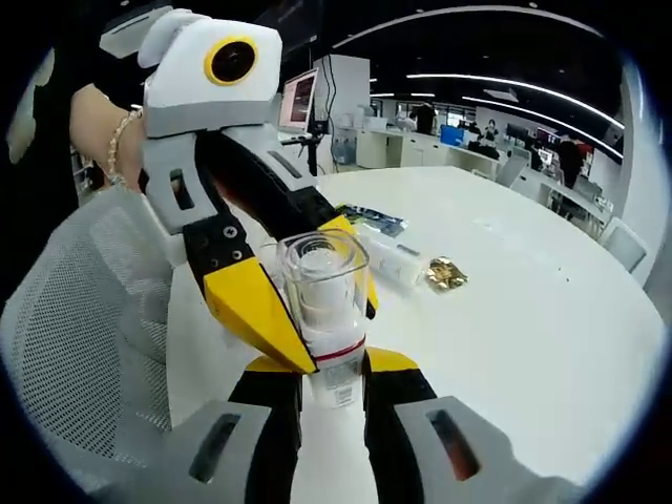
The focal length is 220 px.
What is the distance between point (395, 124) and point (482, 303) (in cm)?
457.3

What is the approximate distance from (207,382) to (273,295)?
15.8 cm

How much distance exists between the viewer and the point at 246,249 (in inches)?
2.98

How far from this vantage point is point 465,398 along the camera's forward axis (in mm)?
136

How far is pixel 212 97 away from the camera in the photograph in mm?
78

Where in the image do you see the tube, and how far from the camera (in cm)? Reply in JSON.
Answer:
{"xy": [394, 263], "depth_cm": 25.8}

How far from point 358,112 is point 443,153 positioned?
203.4cm

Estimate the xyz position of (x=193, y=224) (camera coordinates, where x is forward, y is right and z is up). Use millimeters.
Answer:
(71, -52, 11)

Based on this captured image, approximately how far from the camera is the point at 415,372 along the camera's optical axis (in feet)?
0.258

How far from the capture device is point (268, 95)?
0.340 feet

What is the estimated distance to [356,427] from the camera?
129 millimetres

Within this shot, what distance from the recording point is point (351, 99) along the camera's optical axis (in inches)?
146.62

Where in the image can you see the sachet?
(370,221)

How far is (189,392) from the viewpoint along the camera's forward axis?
0.140 m

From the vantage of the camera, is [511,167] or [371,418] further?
[511,167]

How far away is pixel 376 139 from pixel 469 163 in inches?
65.24

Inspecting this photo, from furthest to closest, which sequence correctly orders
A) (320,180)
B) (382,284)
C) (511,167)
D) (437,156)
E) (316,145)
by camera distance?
(437,156), (511,167), (316,145), (320,180), (382,284)

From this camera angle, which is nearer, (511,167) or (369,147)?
(511,167)

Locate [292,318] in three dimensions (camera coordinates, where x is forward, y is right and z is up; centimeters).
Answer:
(8.0, -1.5, -2.5)
